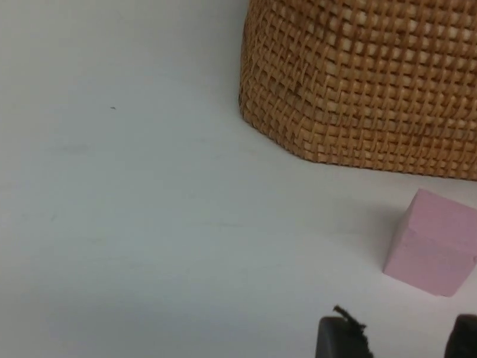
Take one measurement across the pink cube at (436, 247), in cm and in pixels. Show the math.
Physical span ≈ 4.6 cm
Opposite edges: (421, 288), (454, 201)
Span in pixels = √((454 − 421)² + (288 − 201)²) = 93 px
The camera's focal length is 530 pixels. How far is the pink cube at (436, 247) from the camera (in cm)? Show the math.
Distance from the camera = focal length × physical span ÷ span in pixels = 530 × 4.6 ÷ 93 = 26.2 cm
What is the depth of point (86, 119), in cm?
32.8
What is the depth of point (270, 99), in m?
0.318
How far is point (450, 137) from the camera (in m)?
0.306
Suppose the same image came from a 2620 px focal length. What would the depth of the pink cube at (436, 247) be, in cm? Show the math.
Distance from the camera = focal length × physical span ÷ span in pixels = 2620 × 4.6 ÷ 93 = 129.6 cm
